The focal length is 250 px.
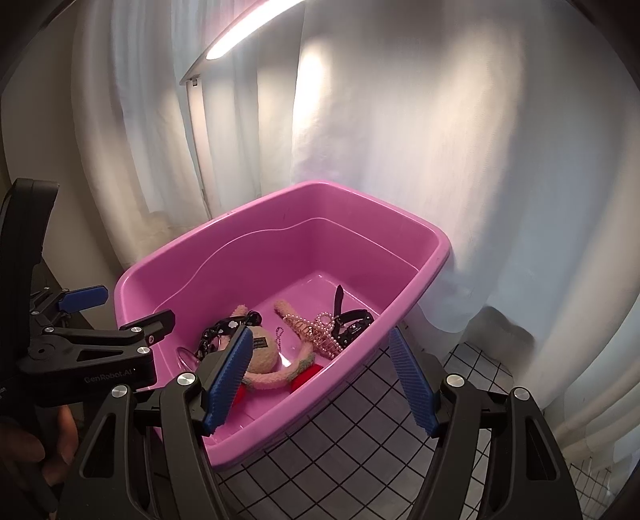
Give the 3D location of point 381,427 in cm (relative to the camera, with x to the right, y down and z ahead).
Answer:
(8.2, 21.5, 28.4)

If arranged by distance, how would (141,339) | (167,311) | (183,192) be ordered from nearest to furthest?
(141,339)
(167,311)
(183,192)

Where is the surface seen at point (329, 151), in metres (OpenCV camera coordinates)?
(0.012, -0.186, 0.348)

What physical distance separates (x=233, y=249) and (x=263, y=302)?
127 millimetres

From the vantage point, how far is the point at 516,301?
0.932 ft

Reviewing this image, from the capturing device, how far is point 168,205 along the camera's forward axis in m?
0.476

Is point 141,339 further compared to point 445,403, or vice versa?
point 141,339

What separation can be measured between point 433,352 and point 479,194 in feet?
0.862

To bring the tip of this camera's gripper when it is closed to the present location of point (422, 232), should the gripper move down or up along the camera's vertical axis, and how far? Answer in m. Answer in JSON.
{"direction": "up", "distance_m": 0.088}

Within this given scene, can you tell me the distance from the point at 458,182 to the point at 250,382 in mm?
355

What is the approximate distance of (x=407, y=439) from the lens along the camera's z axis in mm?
267

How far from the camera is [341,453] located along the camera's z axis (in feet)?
0.848

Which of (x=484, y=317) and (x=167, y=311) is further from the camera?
(x=484, y=317)

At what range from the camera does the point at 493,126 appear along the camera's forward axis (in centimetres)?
15.0

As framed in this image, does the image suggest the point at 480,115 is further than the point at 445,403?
Yes

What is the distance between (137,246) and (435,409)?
0.599 meters

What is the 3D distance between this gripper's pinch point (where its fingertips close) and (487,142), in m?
0.220

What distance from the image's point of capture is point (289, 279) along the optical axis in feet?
1.488

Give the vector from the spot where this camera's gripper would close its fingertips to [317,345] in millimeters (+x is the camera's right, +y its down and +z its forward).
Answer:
(-7, 72, 226)

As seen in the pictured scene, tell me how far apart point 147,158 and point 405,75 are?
51.6 cm

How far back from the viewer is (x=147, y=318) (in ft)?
0.435

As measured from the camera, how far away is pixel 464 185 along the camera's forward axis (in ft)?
0.713

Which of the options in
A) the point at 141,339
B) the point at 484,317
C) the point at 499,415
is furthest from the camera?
the point at 484,317

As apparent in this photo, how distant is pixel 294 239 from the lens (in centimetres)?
41.7

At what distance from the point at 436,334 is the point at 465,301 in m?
0.081

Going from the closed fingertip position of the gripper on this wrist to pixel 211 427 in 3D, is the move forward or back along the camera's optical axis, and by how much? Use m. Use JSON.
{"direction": "back", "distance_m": 0.067}

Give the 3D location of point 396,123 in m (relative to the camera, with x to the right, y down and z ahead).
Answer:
(0.110, -0.218, 0.303)
